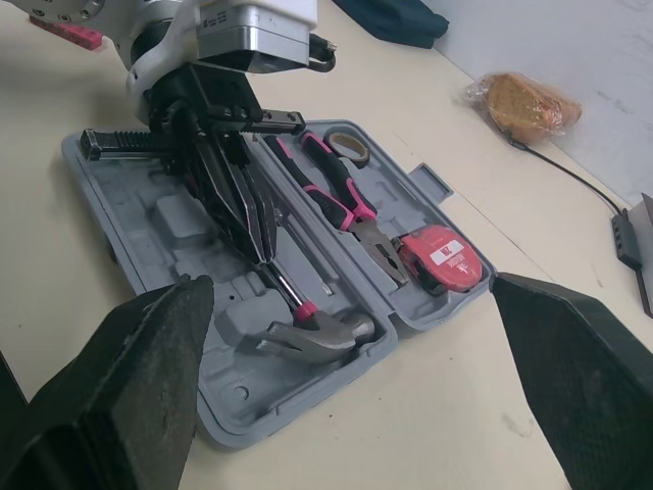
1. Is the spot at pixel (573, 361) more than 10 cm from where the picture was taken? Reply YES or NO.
NO.
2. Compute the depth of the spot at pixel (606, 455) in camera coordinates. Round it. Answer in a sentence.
The depth of the spot at pixel (606, 455) is 6 cm.
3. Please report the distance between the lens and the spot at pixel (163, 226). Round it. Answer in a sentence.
The spot at pixel (163, 226) sits 22 cm from the camera.
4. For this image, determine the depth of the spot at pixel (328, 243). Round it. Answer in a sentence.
Looking through the camera, the spot at pixel (328, 243) is about 25 cm away.
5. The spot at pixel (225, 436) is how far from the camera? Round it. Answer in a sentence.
From the lens, the spot at pixel (225, 436) is about 16 cm away.
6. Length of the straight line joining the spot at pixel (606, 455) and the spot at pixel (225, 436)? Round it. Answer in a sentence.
The actual distance between the spot at pixel (606, 455) and the spot at pixel (225, 436) is close to 13 cm.
